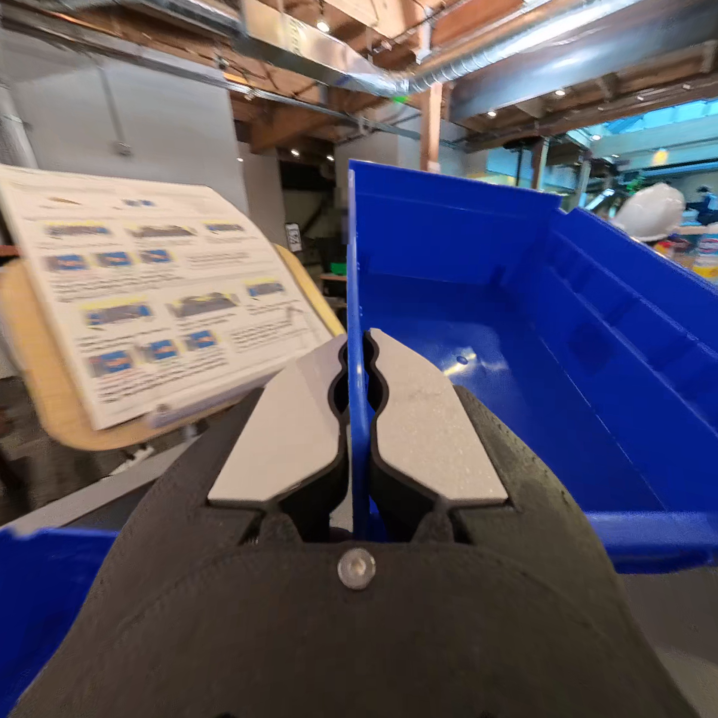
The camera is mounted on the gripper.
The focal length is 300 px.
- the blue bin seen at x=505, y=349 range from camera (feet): 0.9
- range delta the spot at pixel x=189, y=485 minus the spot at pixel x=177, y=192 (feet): -1.5
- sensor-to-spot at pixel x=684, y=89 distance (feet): 15.5
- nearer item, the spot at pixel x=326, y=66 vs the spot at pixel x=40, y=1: spot at pixel x=40, y=1
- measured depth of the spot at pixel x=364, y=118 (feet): 16.2
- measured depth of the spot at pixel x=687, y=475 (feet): 0.6
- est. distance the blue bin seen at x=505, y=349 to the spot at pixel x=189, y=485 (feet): 0.9
